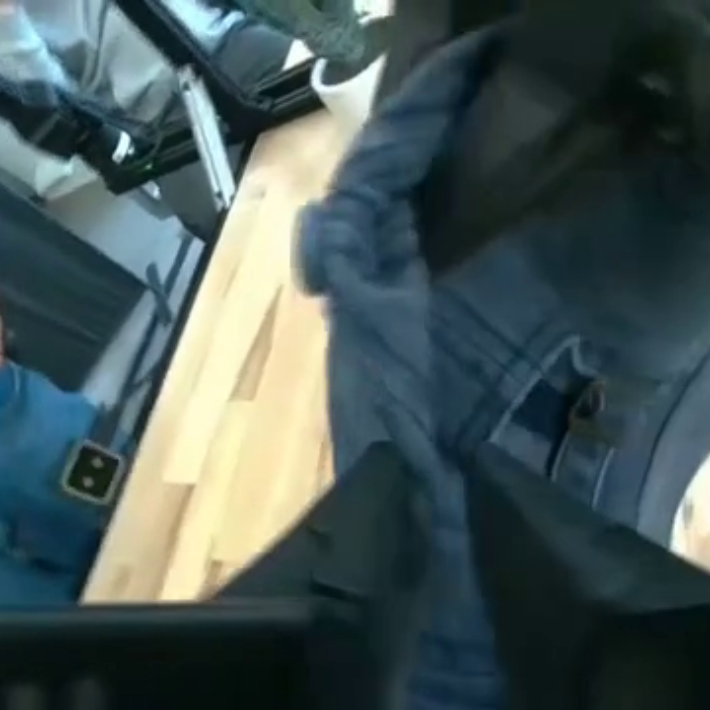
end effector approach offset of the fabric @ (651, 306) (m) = 0.034
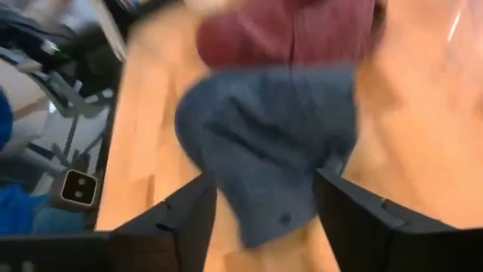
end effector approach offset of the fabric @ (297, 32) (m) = 0.203
